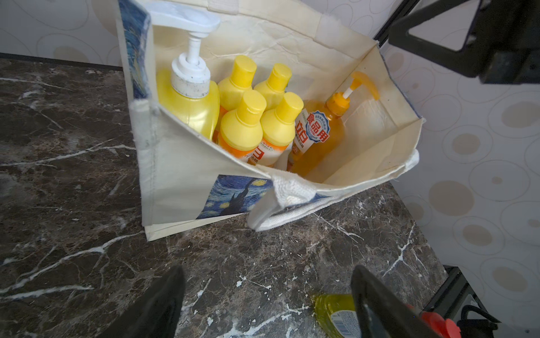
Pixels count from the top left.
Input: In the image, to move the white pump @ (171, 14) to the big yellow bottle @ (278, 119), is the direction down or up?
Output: down
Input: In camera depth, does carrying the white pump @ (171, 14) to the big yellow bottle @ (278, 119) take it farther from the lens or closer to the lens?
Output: farther
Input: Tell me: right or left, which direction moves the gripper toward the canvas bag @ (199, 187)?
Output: left
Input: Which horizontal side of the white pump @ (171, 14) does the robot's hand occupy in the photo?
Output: right
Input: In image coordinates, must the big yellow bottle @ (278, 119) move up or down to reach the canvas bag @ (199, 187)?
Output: down
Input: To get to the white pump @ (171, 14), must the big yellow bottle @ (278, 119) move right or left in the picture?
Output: left
